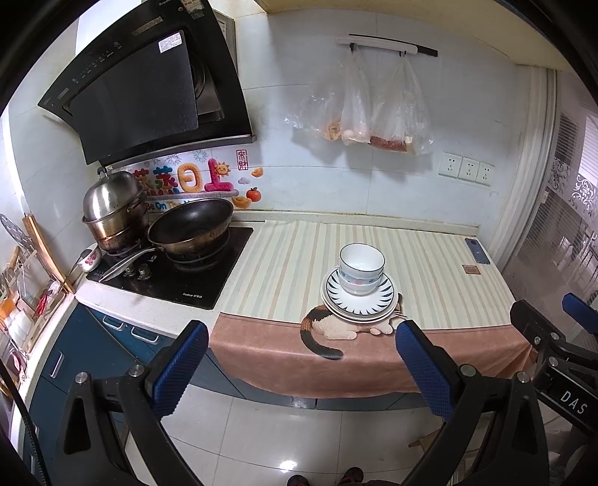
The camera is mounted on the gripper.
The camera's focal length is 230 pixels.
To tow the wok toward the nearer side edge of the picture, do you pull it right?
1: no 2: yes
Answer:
1
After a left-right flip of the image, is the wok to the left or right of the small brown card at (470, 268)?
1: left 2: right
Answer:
2
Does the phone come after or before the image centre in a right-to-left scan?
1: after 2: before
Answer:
2
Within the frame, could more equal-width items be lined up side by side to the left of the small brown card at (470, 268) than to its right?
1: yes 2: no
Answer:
1
